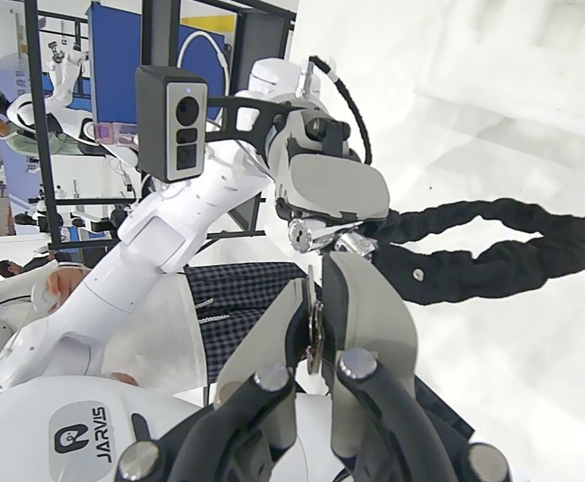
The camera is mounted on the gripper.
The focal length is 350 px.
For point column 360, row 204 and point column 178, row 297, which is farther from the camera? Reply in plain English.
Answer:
Of point column 360, row 204 and point column 178, row 297, the one sitting further away is point column 178, row 297.
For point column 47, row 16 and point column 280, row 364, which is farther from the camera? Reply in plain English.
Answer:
Of point column 47, row 16 and point column 280, row 364, the one sitting further away is point column 47, row 16.
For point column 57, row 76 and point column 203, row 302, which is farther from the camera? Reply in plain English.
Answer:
Of point column 57, row 76 and point column 203, row 302, the one sitting further away is point column 57, row 76.
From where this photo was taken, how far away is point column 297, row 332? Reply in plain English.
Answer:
The scene depth at point column 297, row 332 is 107 mm.
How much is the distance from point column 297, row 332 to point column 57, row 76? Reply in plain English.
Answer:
Point column 297, row 332 and point column 57, row 76 sit about 3042 mm from each other.
